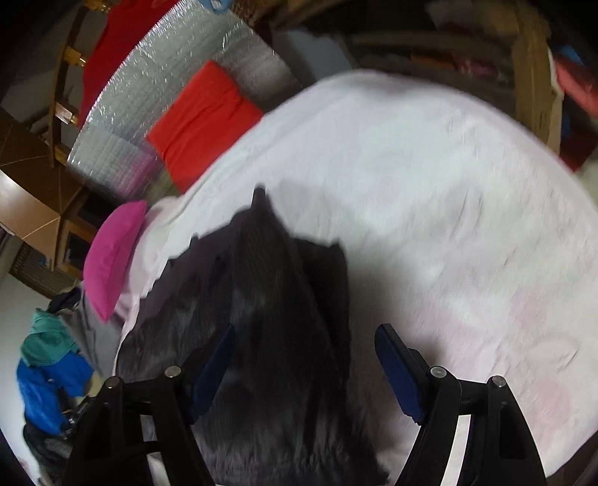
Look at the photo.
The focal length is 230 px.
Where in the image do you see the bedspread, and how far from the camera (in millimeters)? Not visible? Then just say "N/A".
448,187, 165 millimeters
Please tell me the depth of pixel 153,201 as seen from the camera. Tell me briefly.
Maybe 929 millimeters.
